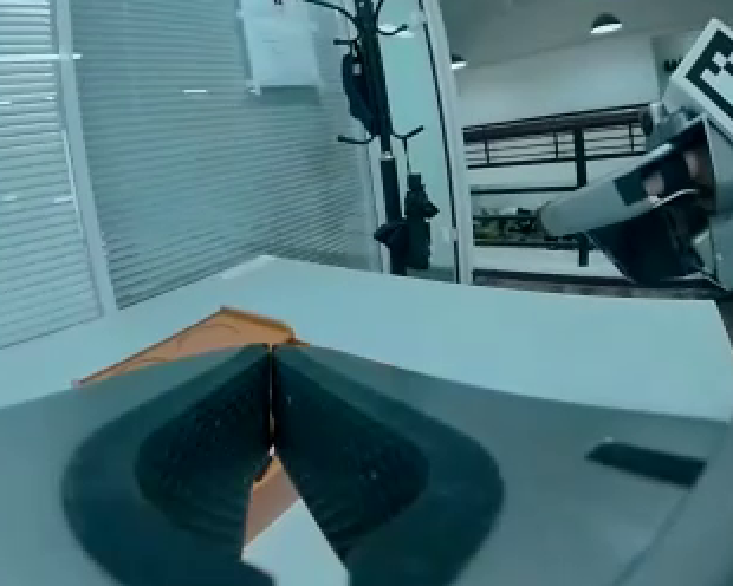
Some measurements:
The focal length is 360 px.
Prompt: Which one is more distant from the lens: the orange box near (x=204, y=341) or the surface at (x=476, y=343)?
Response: surface at (x=476, y=343)

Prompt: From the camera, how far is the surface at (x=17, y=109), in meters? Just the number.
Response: 0.42

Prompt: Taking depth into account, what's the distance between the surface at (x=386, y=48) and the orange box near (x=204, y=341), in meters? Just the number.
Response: 1.87

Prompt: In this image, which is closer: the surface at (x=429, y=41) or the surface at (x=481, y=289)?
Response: surface at (x=481, y=289)

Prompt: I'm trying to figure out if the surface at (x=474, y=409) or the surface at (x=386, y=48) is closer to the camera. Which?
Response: surface at (x=474, y=409)

